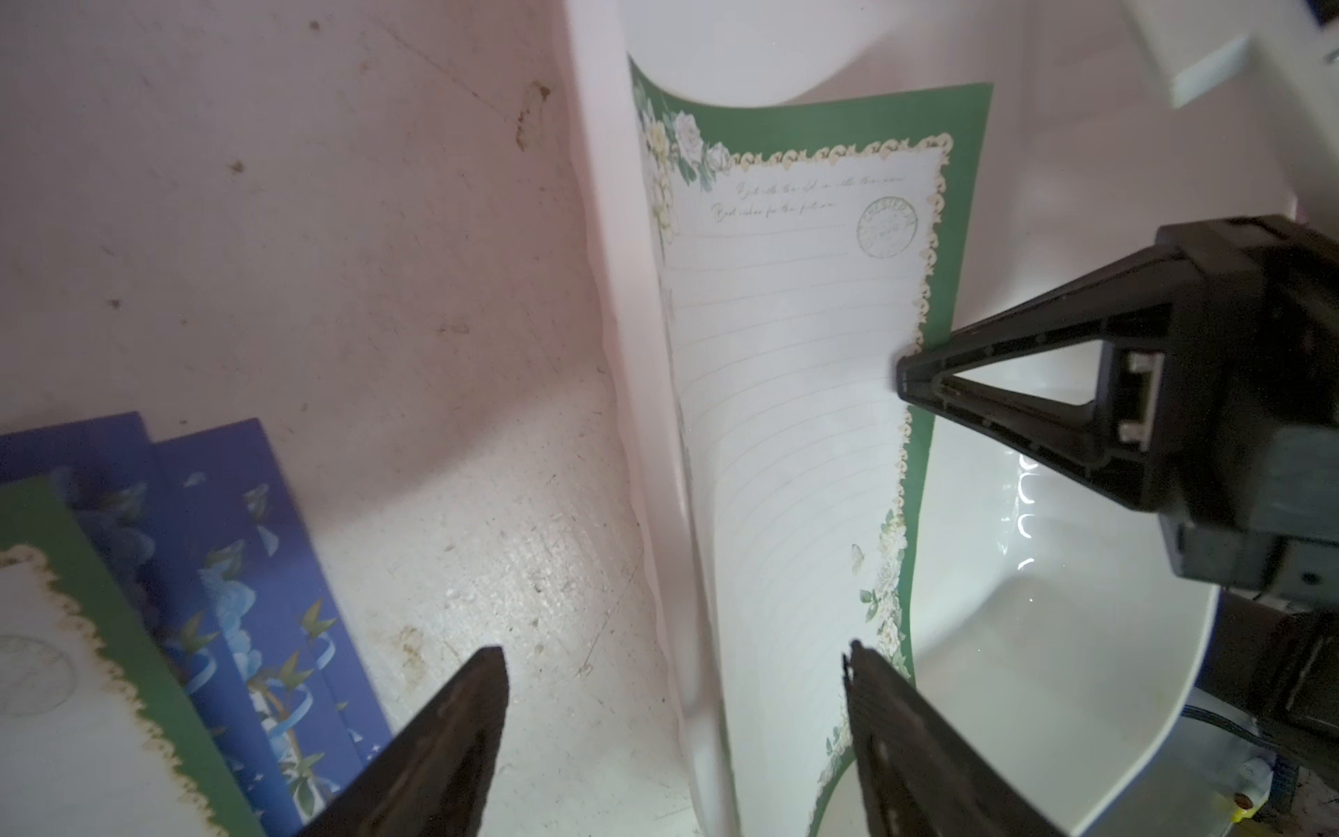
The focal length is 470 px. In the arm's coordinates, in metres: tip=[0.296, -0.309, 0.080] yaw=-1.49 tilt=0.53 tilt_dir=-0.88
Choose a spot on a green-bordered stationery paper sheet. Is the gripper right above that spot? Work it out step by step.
Green-bordered stationery paper sheet: pixel (811, 204)
Spot straight below the gripper: (586, 543)
Gap right in the image ≈ 0.075 m
Gap up in the image ≈ 0.102 m
Image right, in the arm's axes = (cos(yaw), sin(yaw)) = (cos(-1.49), sin(-1.49)) = (0.081, -0.997)
Image up, in the arm's axes = (-sin(yaw), cos(yaw)) = (0.997, 0.081)
Move = gap right × image right + gap up × image up = 0.075 × (0.081, -0.997) + 0.102 × (0.997, 0.081) = (0.108, -0.067) m
Target = tip + move = (0.296, -0.309) + (0.108, -0.067) = (0.404, -0.376) m
Distance to move = √(0.108² + (-0.067)²) = 0.127 m
Lined up (within 0.02 m)? 0.127 ≥ 0.02, so no
